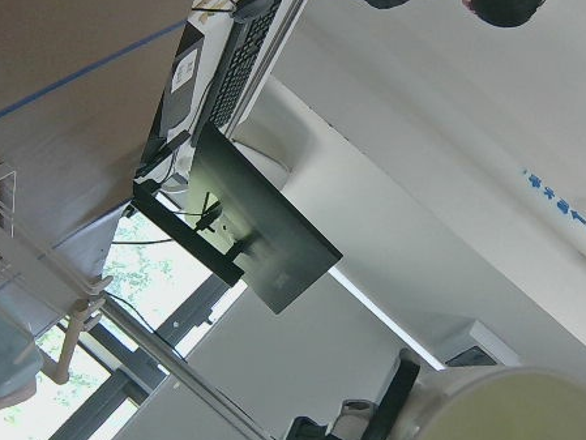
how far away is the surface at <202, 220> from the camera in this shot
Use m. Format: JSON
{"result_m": 1.260}
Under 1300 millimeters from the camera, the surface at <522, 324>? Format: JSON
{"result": false}
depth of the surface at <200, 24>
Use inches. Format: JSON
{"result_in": 41.2}
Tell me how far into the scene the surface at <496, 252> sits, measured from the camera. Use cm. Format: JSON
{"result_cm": 236.7}
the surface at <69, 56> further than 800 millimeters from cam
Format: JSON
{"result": false}
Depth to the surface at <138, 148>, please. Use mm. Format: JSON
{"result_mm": 929}
